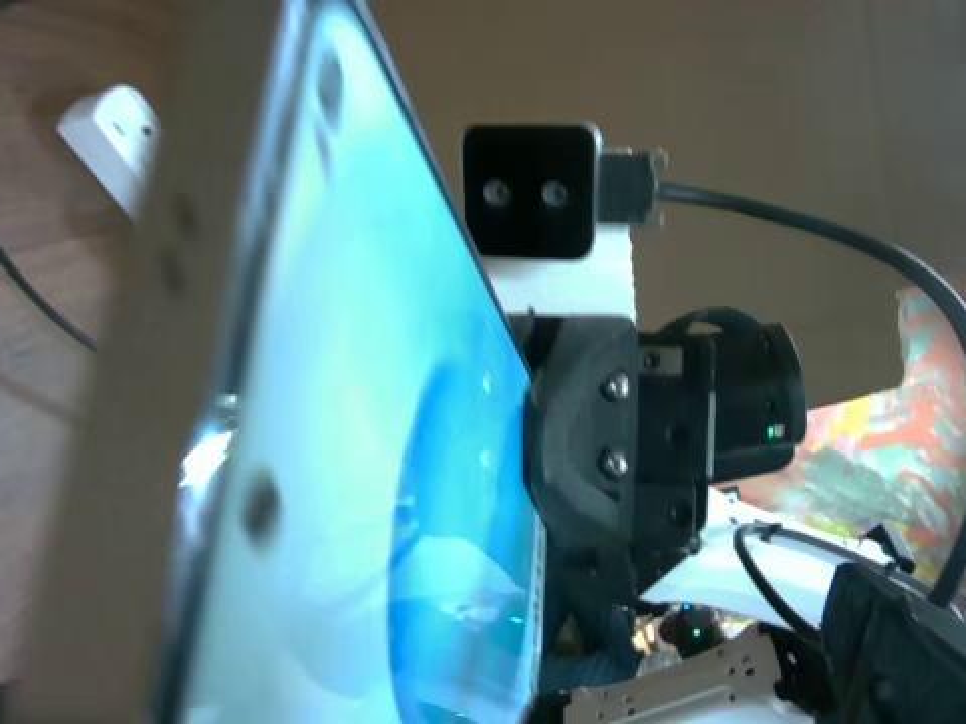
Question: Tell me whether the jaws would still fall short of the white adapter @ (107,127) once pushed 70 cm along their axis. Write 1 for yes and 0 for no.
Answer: 0

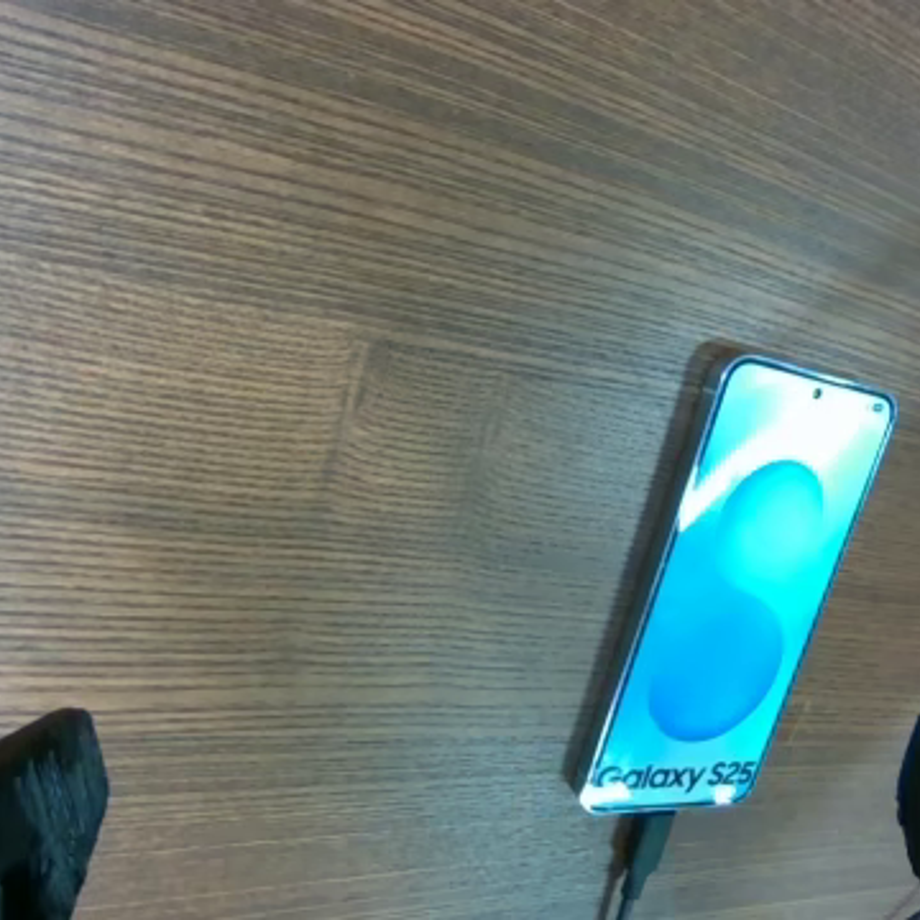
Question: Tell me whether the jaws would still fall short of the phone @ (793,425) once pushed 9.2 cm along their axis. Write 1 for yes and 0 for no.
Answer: 1

